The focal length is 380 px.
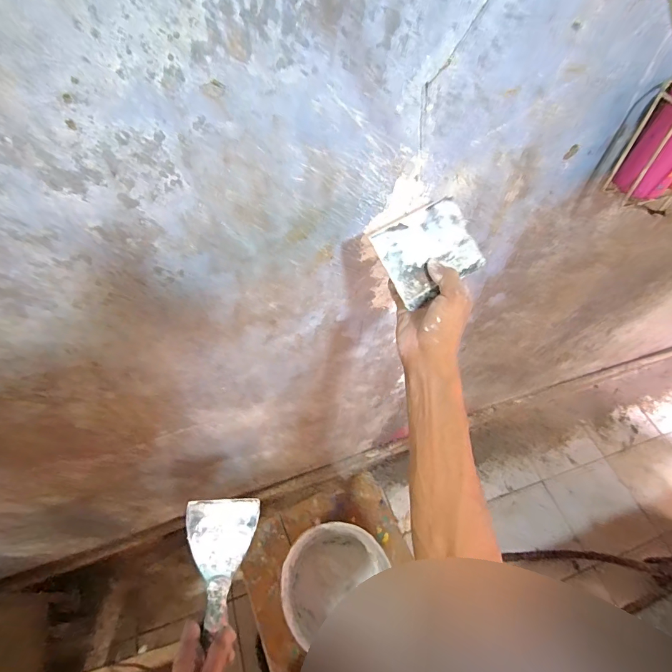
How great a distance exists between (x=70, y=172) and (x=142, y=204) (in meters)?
0.06

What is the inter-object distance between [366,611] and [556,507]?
108.4 cm

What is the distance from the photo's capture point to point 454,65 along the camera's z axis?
34.6 cm

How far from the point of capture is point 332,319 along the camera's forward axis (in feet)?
1.99

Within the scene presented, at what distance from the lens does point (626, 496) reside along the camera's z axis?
1.39 m

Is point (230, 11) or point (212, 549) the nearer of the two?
point (230, 11)

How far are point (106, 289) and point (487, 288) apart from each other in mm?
607

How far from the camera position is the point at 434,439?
36.6 centimetres

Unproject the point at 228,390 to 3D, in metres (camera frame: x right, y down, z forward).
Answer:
(-0.195, 0.099, 0.682)

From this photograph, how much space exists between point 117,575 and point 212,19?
1567 millimetres

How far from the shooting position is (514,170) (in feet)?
1.59

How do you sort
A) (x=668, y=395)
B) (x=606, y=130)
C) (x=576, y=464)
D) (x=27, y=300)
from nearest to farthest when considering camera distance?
(x=27, y=300)
(x=606, y=130)
(x=576, y=464)
(x=668, y=395)

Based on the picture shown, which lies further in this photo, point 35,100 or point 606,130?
point 606,130

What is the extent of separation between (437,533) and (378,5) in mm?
446

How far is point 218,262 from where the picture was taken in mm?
442

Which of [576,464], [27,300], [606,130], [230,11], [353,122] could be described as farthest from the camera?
[576,464]

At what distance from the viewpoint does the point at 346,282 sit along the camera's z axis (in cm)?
54.6

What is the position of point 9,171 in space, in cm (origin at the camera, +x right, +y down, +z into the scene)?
(-25.7, -13.0, 29.7)

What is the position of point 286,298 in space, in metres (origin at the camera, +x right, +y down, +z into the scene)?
(-0.069, -0.054, 0.535)

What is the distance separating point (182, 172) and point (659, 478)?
6.696 feet

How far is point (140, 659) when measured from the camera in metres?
0.96

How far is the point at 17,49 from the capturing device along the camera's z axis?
0.24m

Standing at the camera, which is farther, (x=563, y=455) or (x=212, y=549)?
(x=563, y=455)
